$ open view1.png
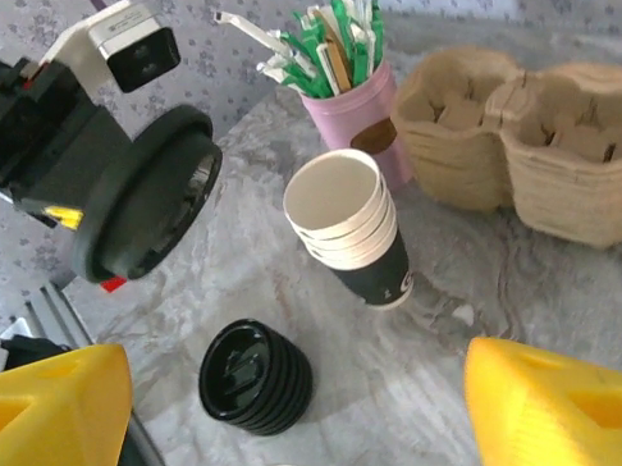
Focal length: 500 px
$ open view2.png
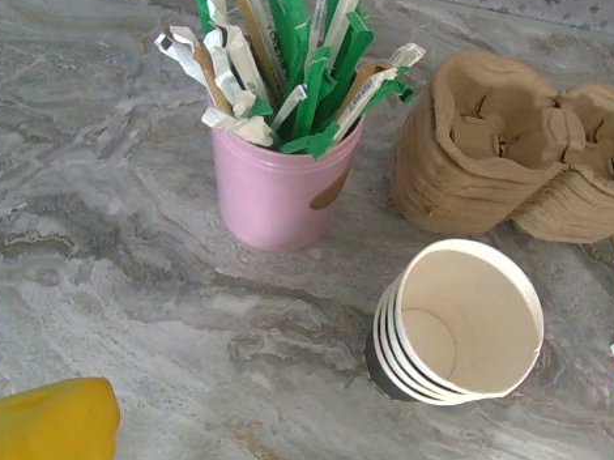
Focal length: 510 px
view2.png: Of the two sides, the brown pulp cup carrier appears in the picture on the right.
